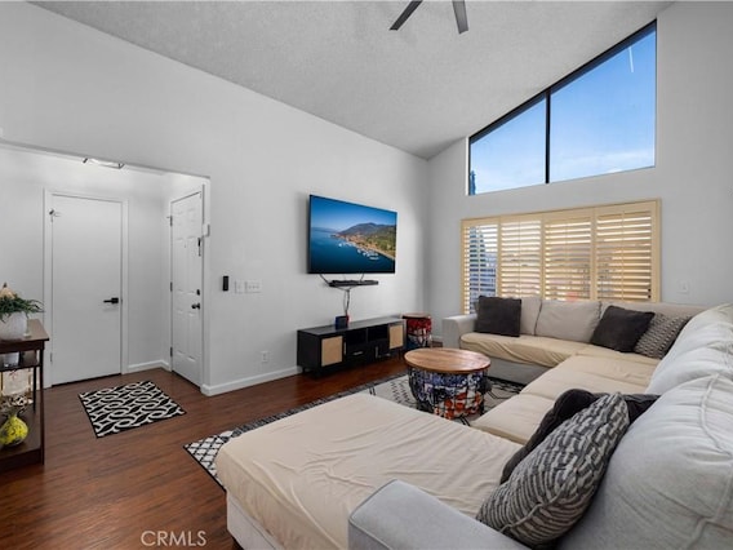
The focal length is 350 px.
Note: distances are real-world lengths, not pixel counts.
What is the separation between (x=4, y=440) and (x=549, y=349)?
4.27 metres

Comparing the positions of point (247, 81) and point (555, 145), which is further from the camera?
point (555, 145)

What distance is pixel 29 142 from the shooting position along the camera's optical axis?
2425mm

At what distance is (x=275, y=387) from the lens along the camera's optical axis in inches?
143

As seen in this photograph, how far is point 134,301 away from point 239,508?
3627 millimetres

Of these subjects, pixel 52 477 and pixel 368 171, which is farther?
pixel 368 171

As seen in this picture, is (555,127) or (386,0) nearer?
(386,0)

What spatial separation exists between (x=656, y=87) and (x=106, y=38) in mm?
5306

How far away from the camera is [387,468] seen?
133 cm

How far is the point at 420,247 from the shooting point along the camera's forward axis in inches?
233

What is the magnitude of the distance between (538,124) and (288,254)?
12.4 ft

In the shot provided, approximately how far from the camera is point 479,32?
11.1 feet

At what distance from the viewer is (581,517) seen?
2.59 ft

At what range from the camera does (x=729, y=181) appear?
338cm

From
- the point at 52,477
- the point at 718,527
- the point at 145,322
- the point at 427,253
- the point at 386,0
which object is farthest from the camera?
the point at 427,253

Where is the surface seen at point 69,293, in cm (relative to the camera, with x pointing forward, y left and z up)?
(376, 321, -20)

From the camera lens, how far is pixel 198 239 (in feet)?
12.1

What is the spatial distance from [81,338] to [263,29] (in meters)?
3.69

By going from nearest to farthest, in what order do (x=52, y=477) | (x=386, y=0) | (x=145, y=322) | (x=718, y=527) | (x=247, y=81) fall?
1. (x=718, y=527)
2. (x=52, y=477)
3. (x=386, y=0)
4. (x=247, y=81)
5. (x=145, y=322)

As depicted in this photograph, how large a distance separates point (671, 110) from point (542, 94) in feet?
4.90

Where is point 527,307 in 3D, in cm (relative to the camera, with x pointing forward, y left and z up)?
(418, -192, -39)

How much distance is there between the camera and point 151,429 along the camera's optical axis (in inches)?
106

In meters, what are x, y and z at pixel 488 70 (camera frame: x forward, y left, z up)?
(3.98, -1.39, 2.33)
